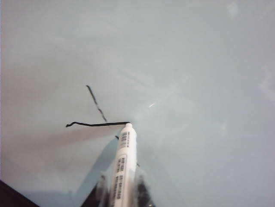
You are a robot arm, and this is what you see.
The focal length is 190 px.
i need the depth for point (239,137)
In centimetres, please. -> 17.0 centimetres.
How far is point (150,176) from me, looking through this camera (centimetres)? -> 20.9 centimetres.
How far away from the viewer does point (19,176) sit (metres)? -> 0.283 metres.
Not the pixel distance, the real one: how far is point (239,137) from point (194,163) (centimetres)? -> 4.7 centimetres.
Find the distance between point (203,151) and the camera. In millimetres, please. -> 183 millimetres.
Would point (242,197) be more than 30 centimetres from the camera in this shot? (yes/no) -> No.
